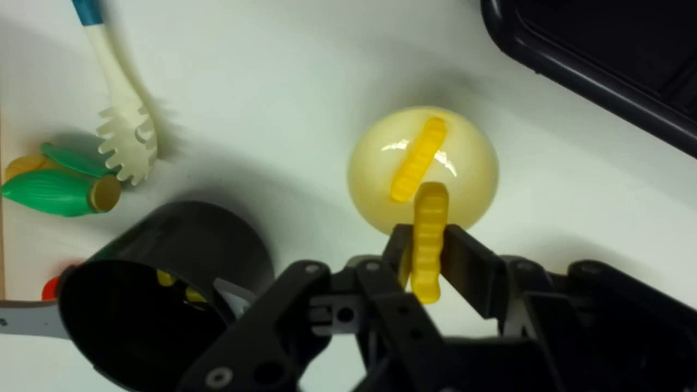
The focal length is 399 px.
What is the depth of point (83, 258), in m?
0.340
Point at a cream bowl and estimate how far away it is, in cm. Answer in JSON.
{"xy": [375, 169], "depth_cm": 24.3}
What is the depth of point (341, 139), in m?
0.252
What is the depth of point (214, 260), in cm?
24.2
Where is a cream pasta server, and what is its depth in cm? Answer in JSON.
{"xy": [127, 136], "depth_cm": 26.1}
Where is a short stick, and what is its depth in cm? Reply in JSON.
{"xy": [429, 239], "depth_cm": 15.7}
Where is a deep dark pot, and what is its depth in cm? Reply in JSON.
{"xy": [191, 234], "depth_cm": 25.1}
